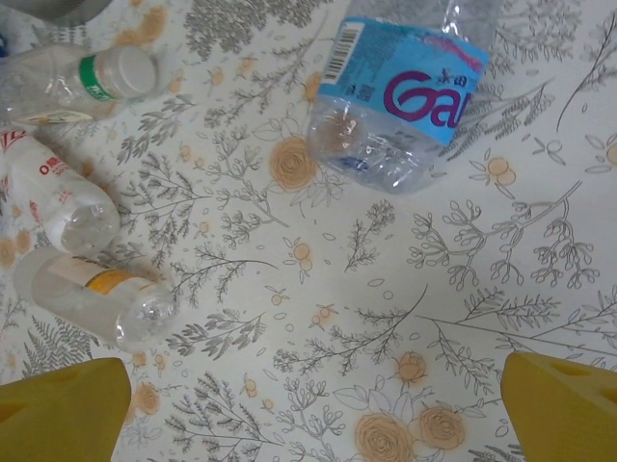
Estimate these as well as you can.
Question: Nudge the blue-labelled bottle near (400, 91) a little rightward in the picture: are the orange-labelled bottle near (96, 295) and the blue-labelled bottle near (400, 91) then closer together or further apart?
Answer: further apart

Question: Is the blue-labelled bottle near (400, 91) inside a full-height crop that spans from the image's left edge to the gripper?
Answer: no

Question: Suppose a radar at the camera lens pinged once. Would the echo off the blue-labelled bottle near (400, 91) arrive after the echo off the orange-labelled bottle near (96, 295)?
Answer: no

Question: With pixel columns counted from the left edge, is the centre column minus the orange-labelled bottle near (96, 295)'s column negative or positive?
Answer: positive

